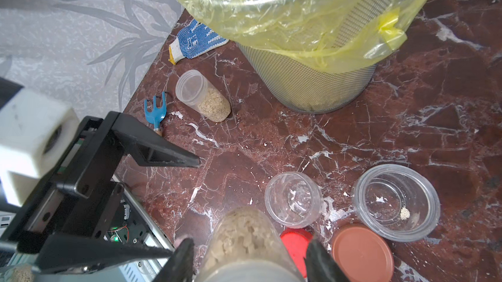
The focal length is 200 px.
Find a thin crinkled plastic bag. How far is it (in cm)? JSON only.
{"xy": [283, 17], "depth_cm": 15.1}
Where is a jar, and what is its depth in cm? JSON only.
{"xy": [197, 94], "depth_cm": 36.9}
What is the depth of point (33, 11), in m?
0.470
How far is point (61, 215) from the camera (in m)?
0.150
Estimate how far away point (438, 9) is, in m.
0.359
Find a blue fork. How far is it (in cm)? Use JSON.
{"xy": [154, 117], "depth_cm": 54.7}
